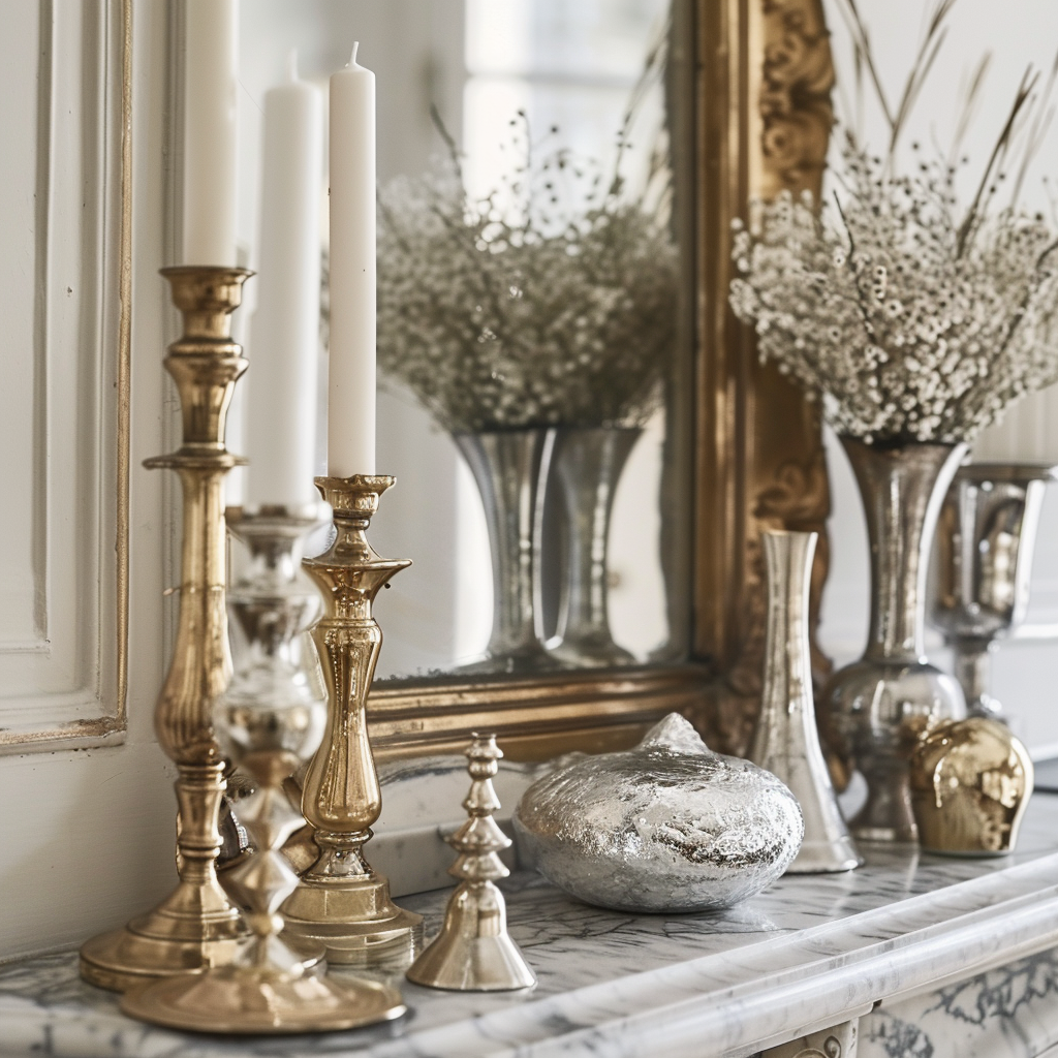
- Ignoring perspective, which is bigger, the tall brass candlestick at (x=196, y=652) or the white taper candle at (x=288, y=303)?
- The tall brass candlestick
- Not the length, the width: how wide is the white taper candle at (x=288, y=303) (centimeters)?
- 2.3 centimetres
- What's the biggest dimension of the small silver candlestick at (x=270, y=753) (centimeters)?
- 21.1 centimetres
